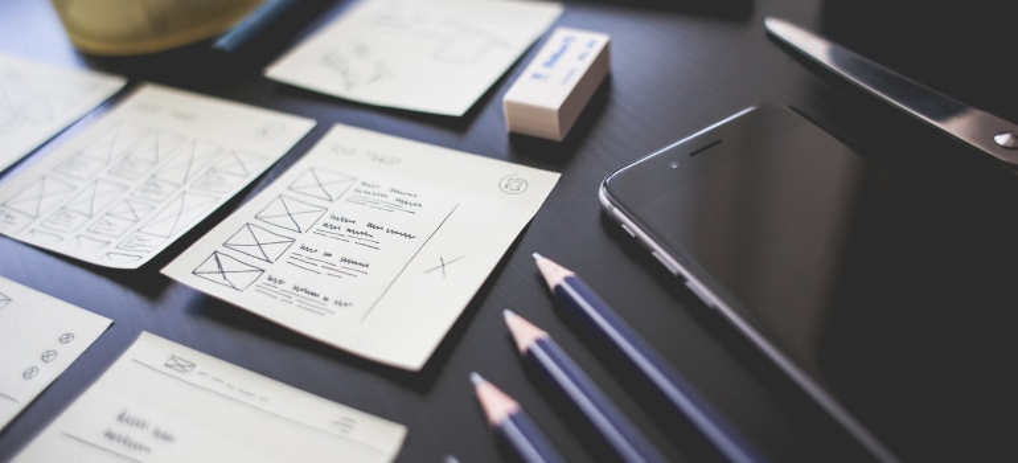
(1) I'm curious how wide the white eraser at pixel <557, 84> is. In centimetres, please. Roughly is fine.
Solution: 2 cm
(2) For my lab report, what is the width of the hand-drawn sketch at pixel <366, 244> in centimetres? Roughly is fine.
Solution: 6 cm
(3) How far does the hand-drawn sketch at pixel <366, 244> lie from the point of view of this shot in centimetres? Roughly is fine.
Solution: 22 cm
